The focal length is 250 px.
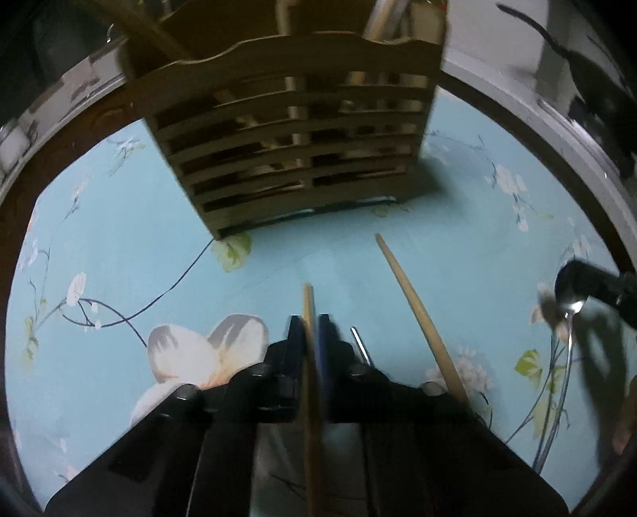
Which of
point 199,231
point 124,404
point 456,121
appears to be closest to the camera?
point 124,404

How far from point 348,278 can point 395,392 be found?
0.08m

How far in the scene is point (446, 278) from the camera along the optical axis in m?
0.14

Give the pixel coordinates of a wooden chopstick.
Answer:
(307, 302)

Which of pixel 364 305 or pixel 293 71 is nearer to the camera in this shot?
pixel 293 71

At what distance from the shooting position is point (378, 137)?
0.12 meters

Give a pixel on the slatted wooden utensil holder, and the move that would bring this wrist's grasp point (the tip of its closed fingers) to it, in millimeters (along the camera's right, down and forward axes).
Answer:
[295,147], offset (-6, -93, -14)

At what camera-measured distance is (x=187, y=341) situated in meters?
0.12

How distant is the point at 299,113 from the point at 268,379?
0.364 feet

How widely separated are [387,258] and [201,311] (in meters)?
0.12

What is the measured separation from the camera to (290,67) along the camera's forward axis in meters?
0.08

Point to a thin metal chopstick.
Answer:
[362,350]

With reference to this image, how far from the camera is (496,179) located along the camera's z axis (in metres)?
0.18

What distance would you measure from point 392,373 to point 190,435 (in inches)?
3.87

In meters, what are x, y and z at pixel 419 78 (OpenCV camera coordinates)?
(0.056, -0.091, 0.087)

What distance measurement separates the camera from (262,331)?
0.13 m

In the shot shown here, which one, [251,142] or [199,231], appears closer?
[251,142]

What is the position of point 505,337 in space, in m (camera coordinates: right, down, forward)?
(0.124, 0.048, 0.111)

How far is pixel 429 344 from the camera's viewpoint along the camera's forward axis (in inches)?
4.60

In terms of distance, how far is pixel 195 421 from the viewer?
0.06 metres
